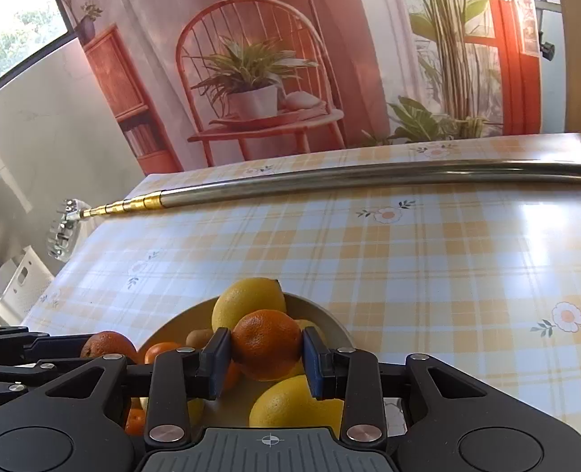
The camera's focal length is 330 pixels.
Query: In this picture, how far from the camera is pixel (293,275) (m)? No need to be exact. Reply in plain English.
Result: Pixel (293,275) is at a depth of 0.33 metres.
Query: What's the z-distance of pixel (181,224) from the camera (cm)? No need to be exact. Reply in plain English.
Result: Pixel (181,224) has a depth from the camera of 47 centimetres.
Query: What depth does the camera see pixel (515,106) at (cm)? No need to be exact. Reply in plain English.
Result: The camera is separated from pixel (515,106) by 59 centimetres.
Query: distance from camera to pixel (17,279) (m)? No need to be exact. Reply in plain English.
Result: In camera coordinates, pixel (17,279) has a depth of 0.91 metres.
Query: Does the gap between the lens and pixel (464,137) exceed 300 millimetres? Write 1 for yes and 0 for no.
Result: 1
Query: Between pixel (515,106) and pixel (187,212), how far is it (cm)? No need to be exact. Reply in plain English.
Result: Pixel (515,106) lies at a distance from pixel (187,212) of about 72 centimetres.
